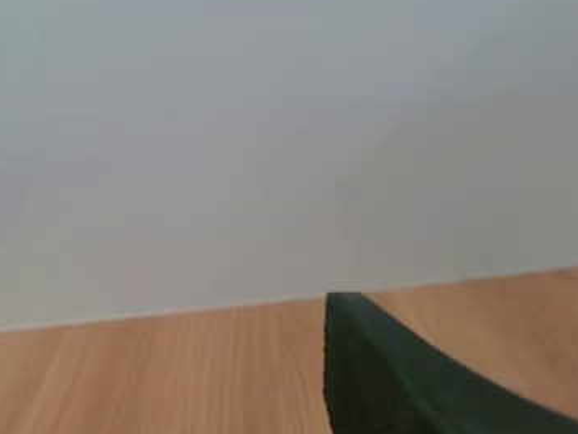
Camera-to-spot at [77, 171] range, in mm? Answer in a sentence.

The z-distance from the camera to the spot at [77, 171] is 495 millimeters.

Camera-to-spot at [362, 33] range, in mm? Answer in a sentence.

The z-distance from the camera to the spot at [362, 33] is 455 millimeters.

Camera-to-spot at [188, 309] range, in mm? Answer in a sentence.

The z-distance from the camera to the spot at [188, 309] is 539 millimeters.

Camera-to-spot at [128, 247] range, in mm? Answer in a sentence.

The z-distance from the camera to the spot at [128, 247] is 530 millimeters.

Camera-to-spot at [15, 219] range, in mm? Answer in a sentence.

The z-distance from the camera to the spot at [15, 219] is 513 millimeters.

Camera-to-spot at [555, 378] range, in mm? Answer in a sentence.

The z-distance from the camera to the spot at [555, 378] is 420 millimeters.

